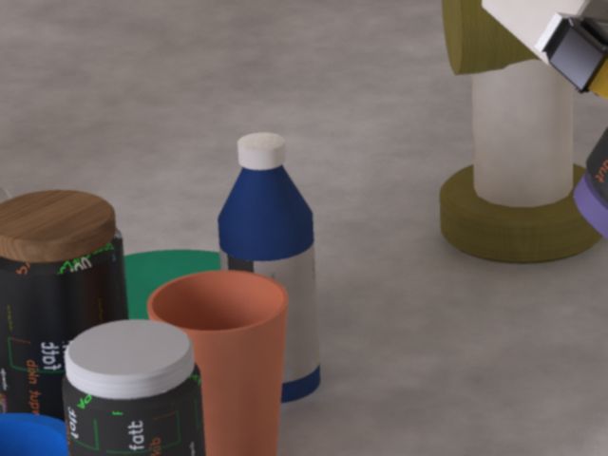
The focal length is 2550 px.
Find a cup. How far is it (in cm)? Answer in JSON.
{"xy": [233, 353], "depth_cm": 151.8}
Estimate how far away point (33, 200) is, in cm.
160.1
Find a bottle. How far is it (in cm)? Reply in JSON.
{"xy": [275, 250], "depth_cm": 161.6}
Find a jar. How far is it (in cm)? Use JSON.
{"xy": [53, 290], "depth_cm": 155.4}
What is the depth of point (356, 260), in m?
1.85
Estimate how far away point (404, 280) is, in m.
1.82
